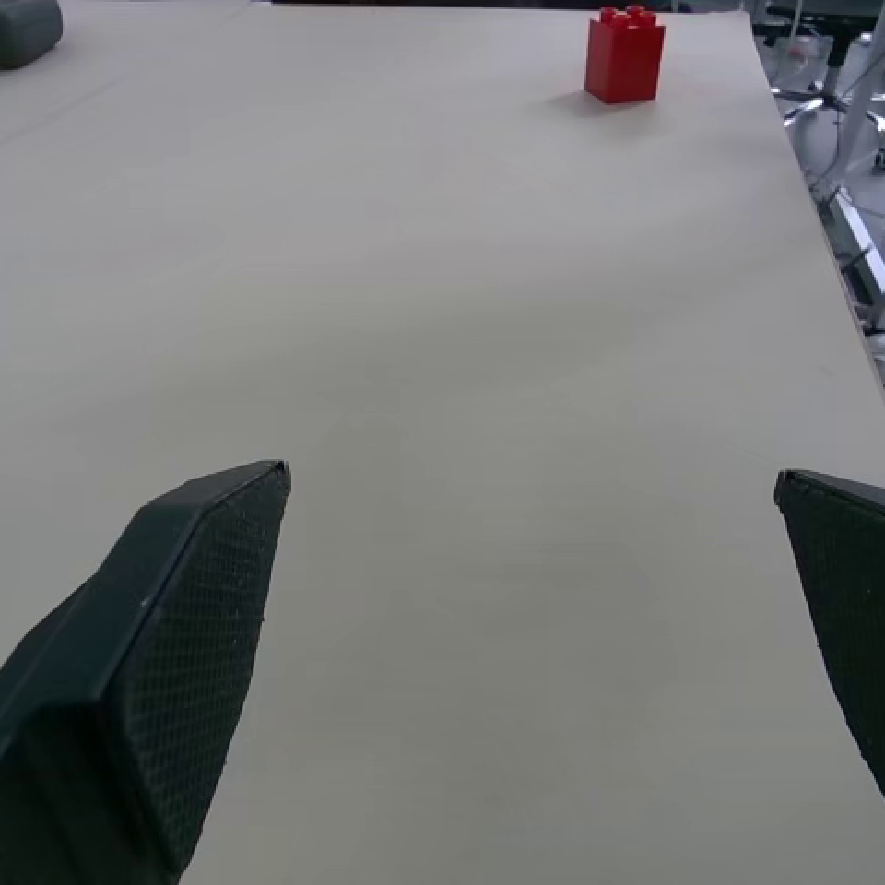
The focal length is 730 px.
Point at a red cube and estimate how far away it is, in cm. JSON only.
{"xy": [624, 54], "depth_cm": 40.6}
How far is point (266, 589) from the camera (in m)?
0.093
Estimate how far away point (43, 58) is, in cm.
51.9
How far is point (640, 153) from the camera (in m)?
0.359
